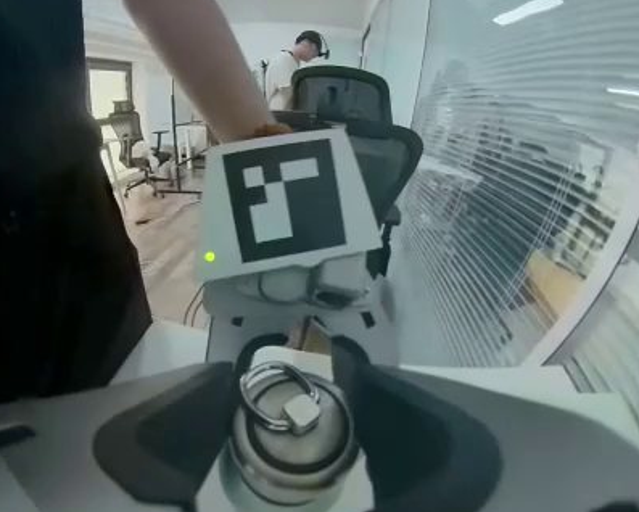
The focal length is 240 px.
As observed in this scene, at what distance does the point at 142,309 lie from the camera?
0.25 metres

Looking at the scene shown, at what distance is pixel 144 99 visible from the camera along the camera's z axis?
9.194ft

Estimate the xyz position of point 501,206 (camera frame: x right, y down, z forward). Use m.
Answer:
(0.433, -0.111, 0.505)

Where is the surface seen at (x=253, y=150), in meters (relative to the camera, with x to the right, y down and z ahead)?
(-0.030, -0.049, 0.103)

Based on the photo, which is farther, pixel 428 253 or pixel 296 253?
pixel 428 253

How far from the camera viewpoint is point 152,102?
9.280 feet

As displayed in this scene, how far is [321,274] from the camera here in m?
0.12

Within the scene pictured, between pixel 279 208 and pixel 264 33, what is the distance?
14.008 feet

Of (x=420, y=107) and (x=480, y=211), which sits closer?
(x=480, y=211)

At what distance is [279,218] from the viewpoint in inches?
4.25

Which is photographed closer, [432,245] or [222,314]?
[222,314]

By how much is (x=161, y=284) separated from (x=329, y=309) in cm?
163.8

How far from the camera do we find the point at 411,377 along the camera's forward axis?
0.252ft

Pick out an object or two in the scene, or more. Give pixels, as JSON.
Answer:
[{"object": "lid", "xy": [284, 464]}]

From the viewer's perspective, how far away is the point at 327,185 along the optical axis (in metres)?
0.11

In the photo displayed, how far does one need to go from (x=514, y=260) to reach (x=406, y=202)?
0.72 m

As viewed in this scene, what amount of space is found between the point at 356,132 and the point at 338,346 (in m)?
0.59

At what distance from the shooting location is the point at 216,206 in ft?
0.34
